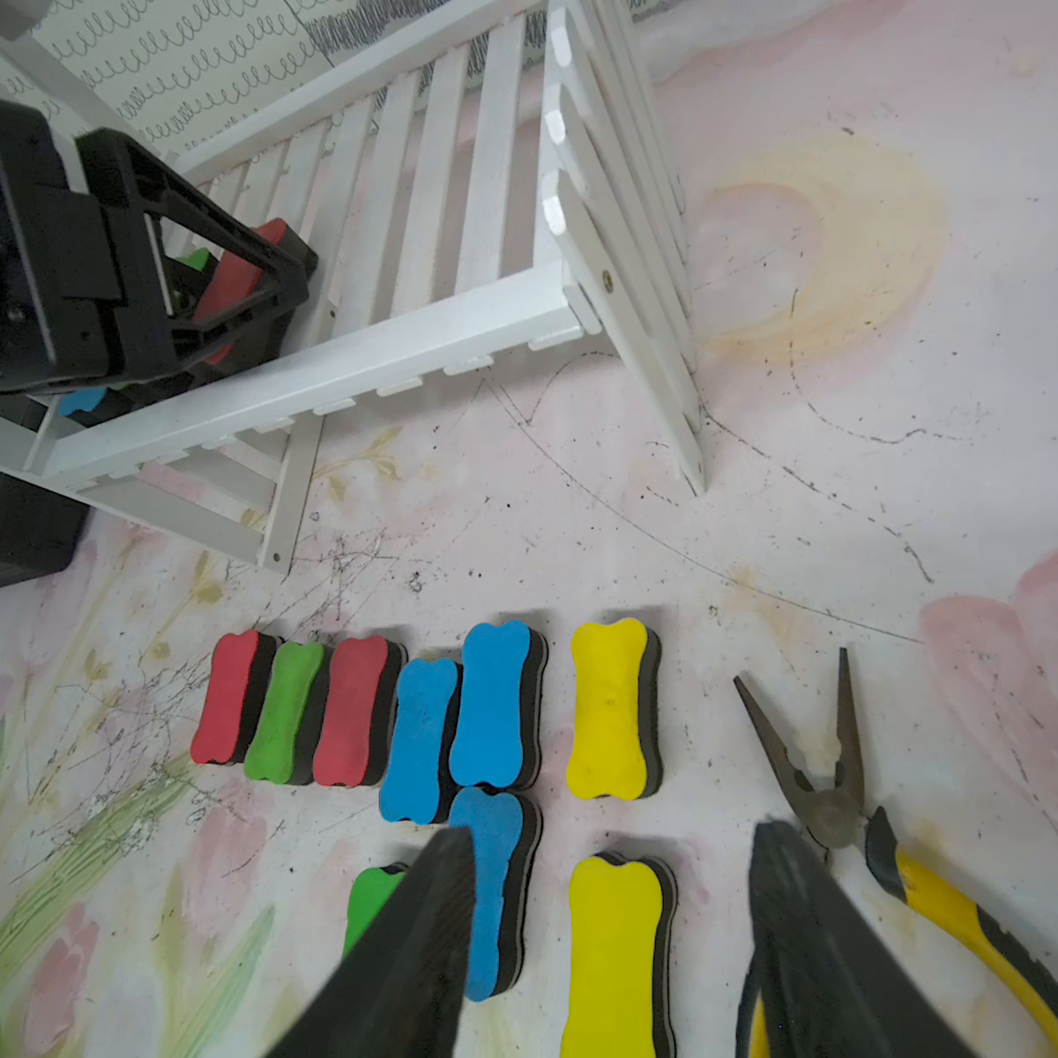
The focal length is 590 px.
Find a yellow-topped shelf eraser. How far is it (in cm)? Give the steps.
Location: (616, 651)
Endpoints: (577, 709), (655, 709)
Apparent size = 655 - 577 = 78 px
Real size ≈ 3.4 cm
Depth = focal length * real size / apparent size = 590 * 3.4 / 78 = 25.7 cm
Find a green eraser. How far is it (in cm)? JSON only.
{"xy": [293, 711], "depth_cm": 32.6}
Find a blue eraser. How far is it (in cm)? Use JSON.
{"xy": [416, 787], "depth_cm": 28.0}
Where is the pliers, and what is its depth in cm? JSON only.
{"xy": [834, 817], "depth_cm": 21.8}
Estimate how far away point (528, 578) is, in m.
0.32
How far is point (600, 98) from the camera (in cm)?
22.0
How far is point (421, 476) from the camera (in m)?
0.39
